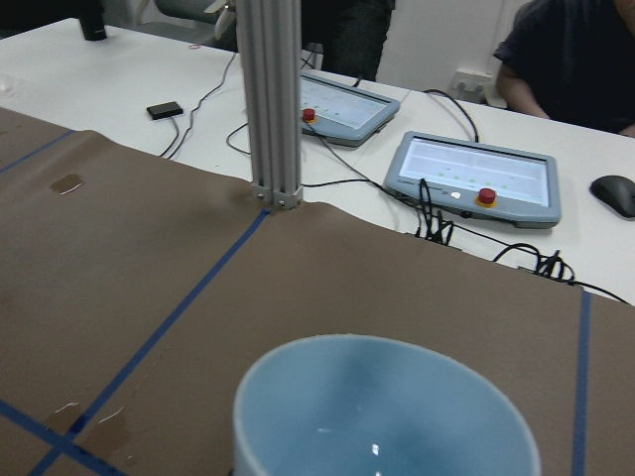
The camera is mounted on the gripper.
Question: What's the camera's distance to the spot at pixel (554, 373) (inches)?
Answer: 17.7 in

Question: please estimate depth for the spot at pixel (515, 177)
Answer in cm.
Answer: 84.5 cm

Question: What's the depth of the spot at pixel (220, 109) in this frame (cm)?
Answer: 106.9 cm

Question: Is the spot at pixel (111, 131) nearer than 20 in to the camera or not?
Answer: No

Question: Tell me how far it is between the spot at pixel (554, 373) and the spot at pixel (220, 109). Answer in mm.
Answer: 883 mm

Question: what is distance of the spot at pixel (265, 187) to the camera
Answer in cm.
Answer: 62.1 cm

